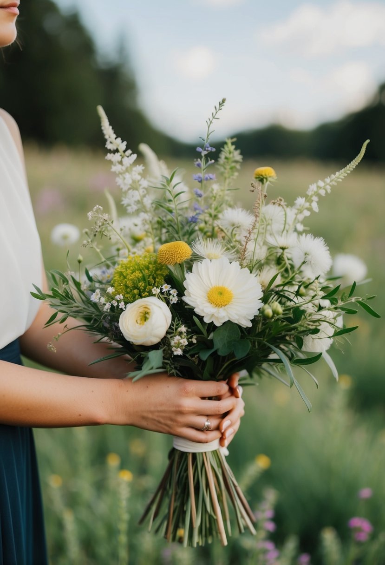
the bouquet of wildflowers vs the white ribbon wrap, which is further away The white ribbon wrap
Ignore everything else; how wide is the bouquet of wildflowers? 0.358 metres
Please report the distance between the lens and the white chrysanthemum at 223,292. 0.724 metres
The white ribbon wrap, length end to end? 0.065 metres
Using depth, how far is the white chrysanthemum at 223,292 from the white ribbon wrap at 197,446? 0.213 metres
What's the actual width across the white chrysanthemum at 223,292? 0.081 metres
